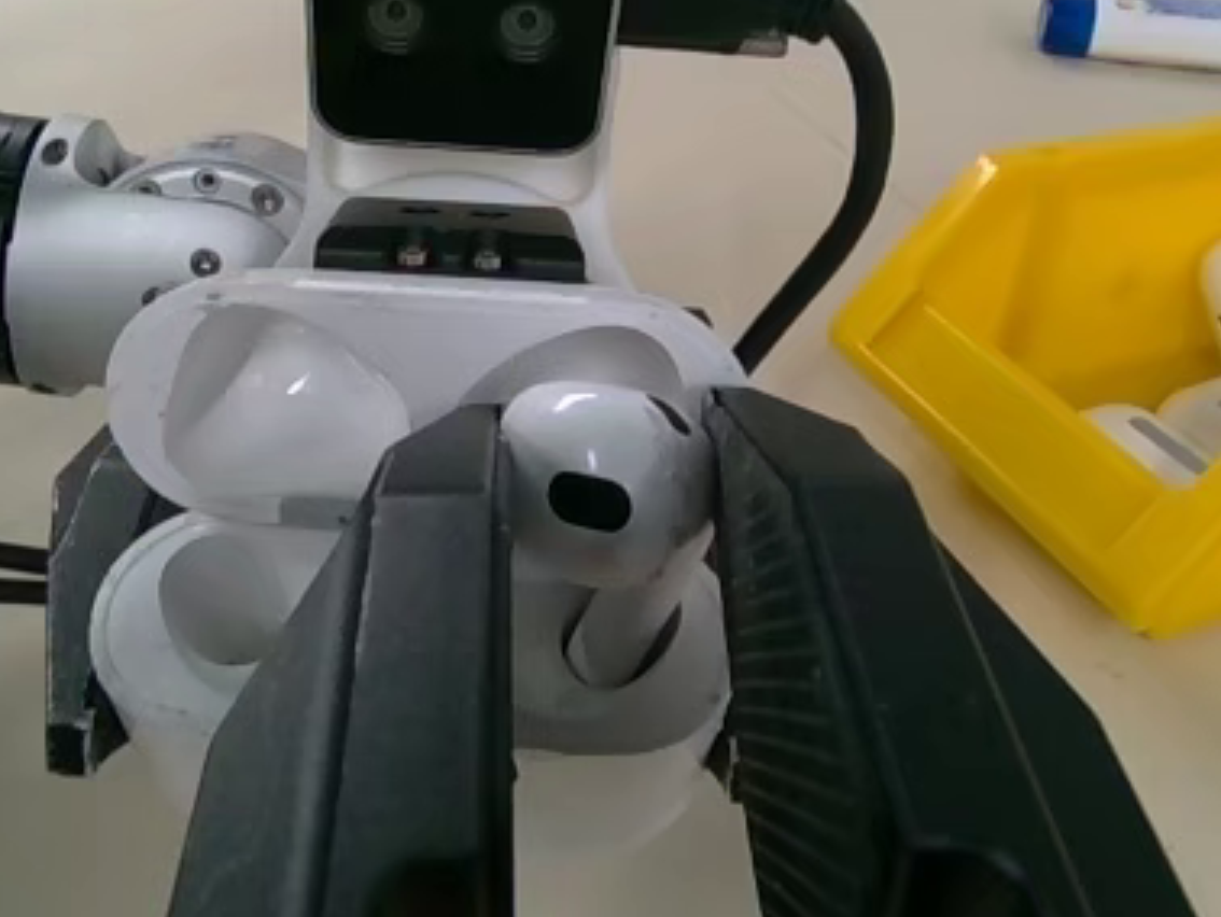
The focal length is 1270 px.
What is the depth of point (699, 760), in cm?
11.5
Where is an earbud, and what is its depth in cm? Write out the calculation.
Pixel: (608, 463)
Edge pixels: (605, 385), (605, 586)
Apparent size = 586 - 385 = 201 px
Real size ≈ 1.5 cm
Distance = focal length × real size / apparent size = 1270 × 1.5 / 201 = 9.5 cm
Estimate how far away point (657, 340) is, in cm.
10.8
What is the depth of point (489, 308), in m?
0.12
